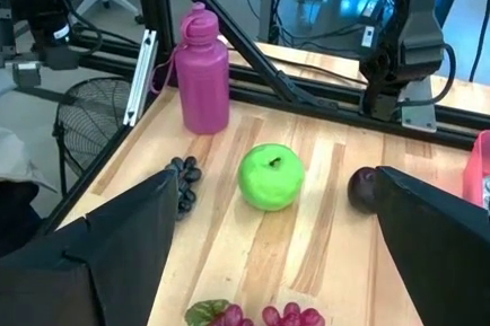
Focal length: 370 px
Work out how far left or right the green leaf @ (201, 314) is from the claw.
(a) 5.5 centimetres left
(b) 5.5 centimetres right
(a) 5.5 centimetres left
How far forward must the end effector still travel before its fingertips draw even with the green leaf @ (201, 314)?
(a) 16.0 centimetres
(b) 7.9 centimetres
(a) 16.0 centimetres
How far forward of the tool tip is the green apple @ (271, 172), along the tool axis?
(a) 15.0 centimetres
(b) 28.6 centimetres
(c) 54.4 centimetres
(d) 103.8 centimetres
(b) 28.6 centimetres
image from the wrist: is it up or down to get on the green leaf @ (201, 314)
(a) up
(b) down
(b) down
